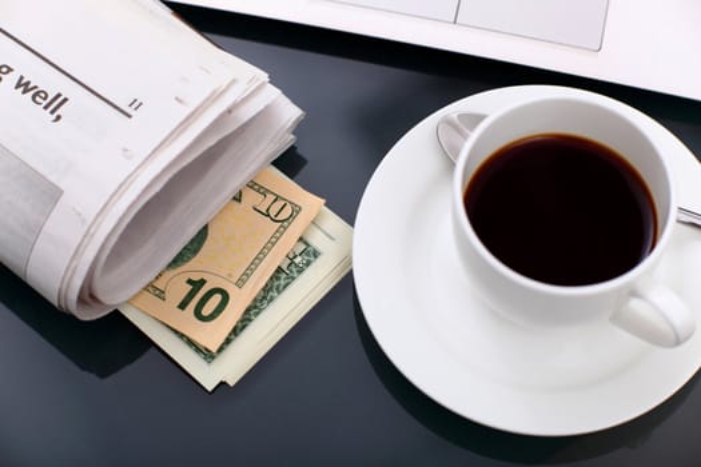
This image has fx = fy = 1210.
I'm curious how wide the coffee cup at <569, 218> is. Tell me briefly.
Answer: The coffee cup at <569, 218> is roughly 3.0 inches across.
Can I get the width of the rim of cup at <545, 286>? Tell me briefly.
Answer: To fit around the rim of cup at <545, 286>, the fingers should spread 2.7 inches.
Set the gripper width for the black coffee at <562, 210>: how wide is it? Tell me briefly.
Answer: The span of the black coffee at <562, 210> from edge to edge is 2.5 inches.
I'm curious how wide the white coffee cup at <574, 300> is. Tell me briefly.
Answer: Width-wise, the white coffee cup at <574, 300> comes in at 2.8 inches.
